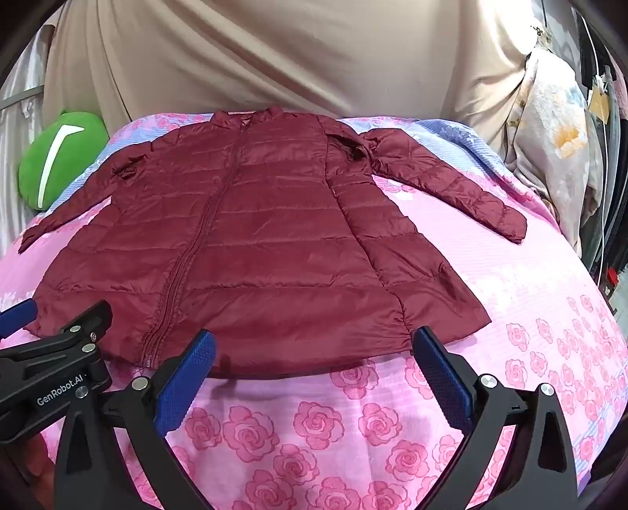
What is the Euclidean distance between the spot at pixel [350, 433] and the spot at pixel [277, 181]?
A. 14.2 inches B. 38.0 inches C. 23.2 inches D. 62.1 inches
A. 14.2 inches
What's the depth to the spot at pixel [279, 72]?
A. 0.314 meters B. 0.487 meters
B. 0.487 meters
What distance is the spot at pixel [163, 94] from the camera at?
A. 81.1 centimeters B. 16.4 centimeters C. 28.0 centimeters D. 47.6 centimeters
D. 47.6 centimeters
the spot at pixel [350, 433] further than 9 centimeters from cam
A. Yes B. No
A. Yes
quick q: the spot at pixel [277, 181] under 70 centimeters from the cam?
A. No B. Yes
B. Yes
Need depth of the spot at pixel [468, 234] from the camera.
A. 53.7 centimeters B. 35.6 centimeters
B. 35.6 centimeters
